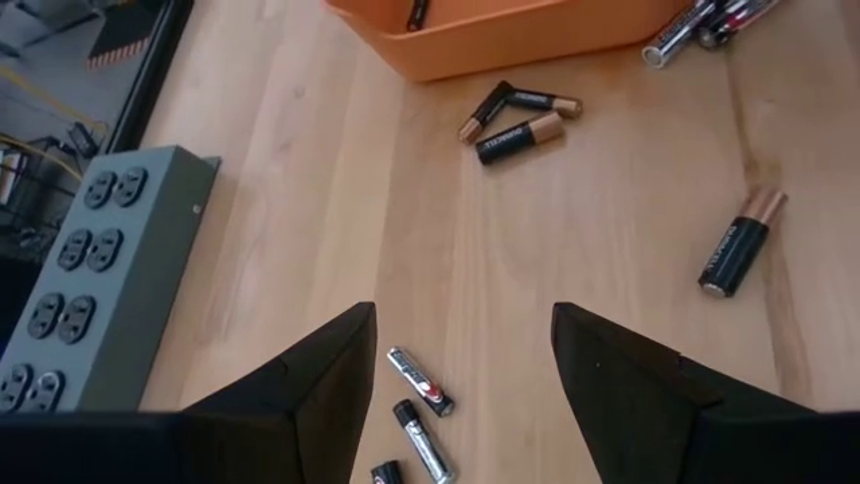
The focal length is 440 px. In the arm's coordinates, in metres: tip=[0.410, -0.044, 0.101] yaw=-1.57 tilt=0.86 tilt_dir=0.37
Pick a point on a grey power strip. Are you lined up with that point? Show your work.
Grey power strip: at (78, 356)
Spot straight below the gripper: (547, 378)
Gap right in the picture ≈ -0.293 m
Gap up in the picture ≈ 0.025 m
Picture right, in the arm's axes = (cos(yaw), sin(yaw)) = (cos(-1.57), sin(-1.57)) = (0.001, -1.000)
Picture up, in the arm's axes = (-sin(yaw), cos(yaw)) = (1.000, 0.001)
Move = gap right * picture right + gap up * picture up = -0.293 * (0.001, -1.000) + 0.025 * (1.000, 0.001) = (0.025, 0.293) m
Goal = tip + move = (0.410, -0.044) + (0.025, 0.293) = (0.435, 0.249) m
Distance to move = sqrt(0.025^2 + 0.293^2) = 0.294 m
Lined up (within 0.02 m)? 0.294 >= 0.02, so no
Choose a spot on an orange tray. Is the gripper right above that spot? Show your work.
Orange tray: at (481, 34)
Spot straight below the gripper: (547, 378)
Gap right in the picture ≈ -0.008 m
Gap up in the picture ≈ 0.175 m
Picture right, in the arm's axes = (cos(yaw), sin(yaw)) = (cos(-1.57), sin(-1.57)) = (0.001, -1.000)
Picture up, in the arm's axes = (-sin(yaw), cos(yaw)) = (1.000, 0.001)
Move = gap right * picture right + gap up * picture up = -0.008 * (0.001, -1.000) + 0.175 * (1.000, 0.001) = (0.175, 0.008) m
Goal = tip + move = (0.410, -0.044) + (0.175, 0.008) = (0.585, -0.036) m
Distance to move = sqrt(0.175^2 + 0.008^2) = 0.175 m
Lined up (within 0.02 m)? 0.175 >= 0.02, so no
